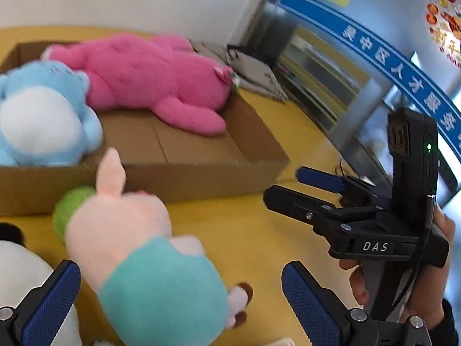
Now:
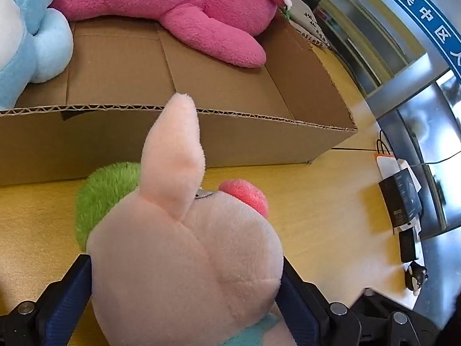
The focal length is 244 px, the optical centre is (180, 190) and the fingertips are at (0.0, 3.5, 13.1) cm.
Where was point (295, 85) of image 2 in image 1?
[248, 141]
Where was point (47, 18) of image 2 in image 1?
[86, 113]
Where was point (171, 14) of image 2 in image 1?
[158, 104]
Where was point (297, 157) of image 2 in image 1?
[249, 188]
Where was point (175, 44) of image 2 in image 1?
[163, 125]
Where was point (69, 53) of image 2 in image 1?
[101, 135]
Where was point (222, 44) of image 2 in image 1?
[193, 121]
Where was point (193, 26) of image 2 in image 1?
[173, 111]
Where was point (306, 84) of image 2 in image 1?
[255, 139]
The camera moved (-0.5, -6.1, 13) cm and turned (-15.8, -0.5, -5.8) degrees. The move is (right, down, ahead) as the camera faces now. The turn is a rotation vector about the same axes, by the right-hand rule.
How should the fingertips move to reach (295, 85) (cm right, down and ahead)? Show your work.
Same point in image 1: (248, 141)
Lens distortion: too large to triangulate
Depth by eye ≈ 27.3 cm
Right of the camera ≈ 15.1 cm
Down from the camera ≈ -13.7 cm
From the fingertips = (right, down, depth) - fingertips = (15.1, -13.7, 27.3) - (0.0, 3.5, 13.1) = (15.1, -17.2, 14.2) cm
Between the fingers? no
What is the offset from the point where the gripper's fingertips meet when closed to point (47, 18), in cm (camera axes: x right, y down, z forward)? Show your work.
Same point in image 1: (86, 113)
Lens distortion: too large to triangulate
Depth by eye ≈ 14.7 cm
Right of the camera ≈ -11.4 cm
Down from the camera ≈ -14.8 cm
From the fingertips = (right, down, depth) - fingertips = (-11.4, -14.8, 14.7) - (0.0, 3.5, 13.1) = (-11.4, -18.3, 1.6) cm
Between the fingers? no
